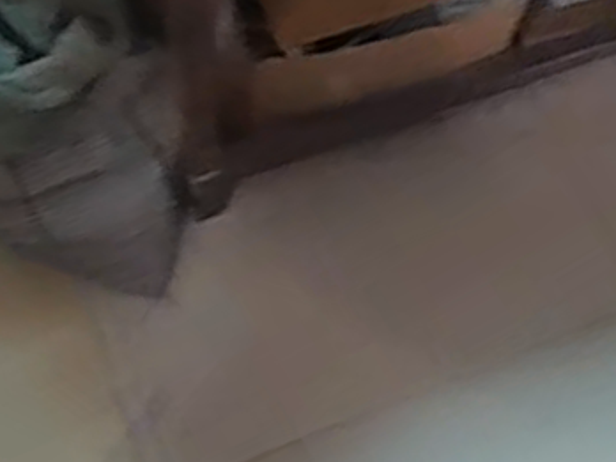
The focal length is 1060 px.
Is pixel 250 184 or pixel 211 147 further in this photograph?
pixel 250 184

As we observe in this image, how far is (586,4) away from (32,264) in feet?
3.497

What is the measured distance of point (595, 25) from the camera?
1839mm

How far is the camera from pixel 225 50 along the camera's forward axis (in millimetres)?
1580

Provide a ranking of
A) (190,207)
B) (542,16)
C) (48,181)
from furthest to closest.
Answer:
(542,16) → (190,207) → (48,181)

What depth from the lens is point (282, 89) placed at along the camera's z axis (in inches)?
62.82

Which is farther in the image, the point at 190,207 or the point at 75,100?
the point at 190,207

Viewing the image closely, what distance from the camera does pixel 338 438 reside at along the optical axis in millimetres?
1670

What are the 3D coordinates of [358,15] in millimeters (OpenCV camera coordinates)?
(80, -344, 1679)

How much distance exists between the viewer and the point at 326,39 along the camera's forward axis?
1.636 metres

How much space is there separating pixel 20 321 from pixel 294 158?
1.704 feet

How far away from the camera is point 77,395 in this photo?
5.410 ft

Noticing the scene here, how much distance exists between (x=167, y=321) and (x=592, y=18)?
905mm

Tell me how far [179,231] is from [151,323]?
0.161 m

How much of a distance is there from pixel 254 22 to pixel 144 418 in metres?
0.663

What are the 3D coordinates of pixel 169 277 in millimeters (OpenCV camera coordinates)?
(-231, 76, 1754)

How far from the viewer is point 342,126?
1.791m

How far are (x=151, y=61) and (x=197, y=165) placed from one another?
17.7 centimetres

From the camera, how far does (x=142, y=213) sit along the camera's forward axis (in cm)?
165.5

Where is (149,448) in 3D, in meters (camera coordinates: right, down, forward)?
(-0.243, 0.334, 1.622)

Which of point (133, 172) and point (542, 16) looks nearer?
point (133, 172)

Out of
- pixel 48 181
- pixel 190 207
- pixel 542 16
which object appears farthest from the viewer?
pixel 542 16

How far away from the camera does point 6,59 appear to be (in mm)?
1631
